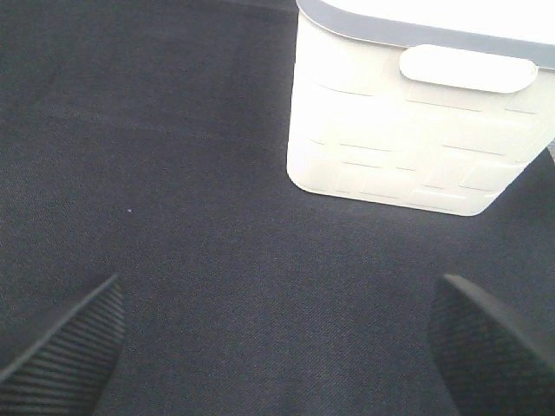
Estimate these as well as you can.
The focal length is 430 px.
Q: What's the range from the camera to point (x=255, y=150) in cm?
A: 48.0 centimeters
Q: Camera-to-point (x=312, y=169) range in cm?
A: 41.3 centimeters
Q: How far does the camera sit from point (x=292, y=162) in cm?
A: 43.2 centimeters
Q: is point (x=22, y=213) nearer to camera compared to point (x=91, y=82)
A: Yep
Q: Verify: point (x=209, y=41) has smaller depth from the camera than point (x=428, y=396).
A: Nope
